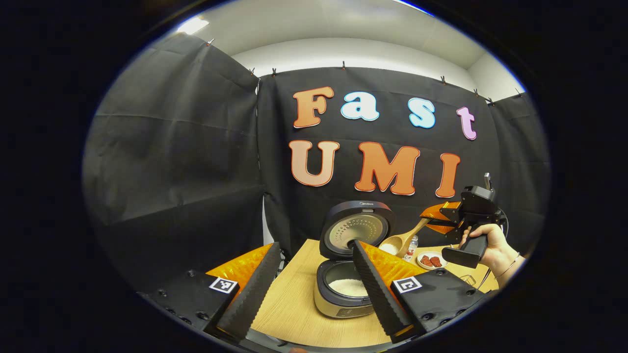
1. Work out how far the wooden spoon near (398,244) is from the spot at (344,224). Measure in millimeters.
152 mm
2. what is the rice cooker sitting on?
it's on a wooden table.
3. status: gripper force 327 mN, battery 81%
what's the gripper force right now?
327 mN
4. How far does the wooden spoon near (398,244) lie from the point of view of this shot in millimeters?
279 mm
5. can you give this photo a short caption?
a gripper's view of an open rice cooker on a table, with big letters on a black curtain behind it.
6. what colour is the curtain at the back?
the curtain is black.
7. What depth would a depth sensor at the camera report for the spot at (296,289) in millimeters?
446 mm
